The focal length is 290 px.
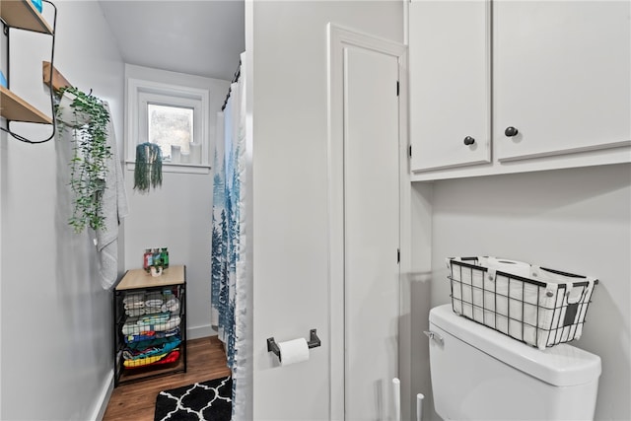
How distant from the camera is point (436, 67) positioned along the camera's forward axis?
1.05 metres

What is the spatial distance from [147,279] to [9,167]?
1569mm

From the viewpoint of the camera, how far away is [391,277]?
1185 mm

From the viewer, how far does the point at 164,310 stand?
2.18m

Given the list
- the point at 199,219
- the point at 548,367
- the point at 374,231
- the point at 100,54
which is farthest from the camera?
the point at 199,219

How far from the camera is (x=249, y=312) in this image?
1005 millimetres

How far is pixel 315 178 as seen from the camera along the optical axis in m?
1.06

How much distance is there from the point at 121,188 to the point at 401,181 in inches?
60.2

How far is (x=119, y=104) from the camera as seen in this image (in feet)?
7.53

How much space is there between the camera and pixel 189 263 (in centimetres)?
270

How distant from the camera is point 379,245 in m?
1.16

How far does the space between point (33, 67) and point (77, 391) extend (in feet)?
4.68

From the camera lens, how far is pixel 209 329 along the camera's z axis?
2779mm

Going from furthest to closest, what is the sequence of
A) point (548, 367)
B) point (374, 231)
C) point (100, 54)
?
point (100, 54), point (374, 231), point (548, 367)

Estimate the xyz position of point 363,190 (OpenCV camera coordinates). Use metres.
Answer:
(0.19, -0.08, 1.12)

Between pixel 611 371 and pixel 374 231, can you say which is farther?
pixel 374 231

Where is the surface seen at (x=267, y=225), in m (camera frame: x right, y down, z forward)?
(-0.16, 0.05, 0.99)

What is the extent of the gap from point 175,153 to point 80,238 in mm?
1403

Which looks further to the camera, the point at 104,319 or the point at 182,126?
the point at 182,126

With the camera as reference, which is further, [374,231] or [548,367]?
[374,231]

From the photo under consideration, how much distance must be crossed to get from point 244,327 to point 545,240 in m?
1.11

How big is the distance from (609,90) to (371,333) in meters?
1.01

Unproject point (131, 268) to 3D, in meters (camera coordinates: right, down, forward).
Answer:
(-1.58, 0.50, 2.50)
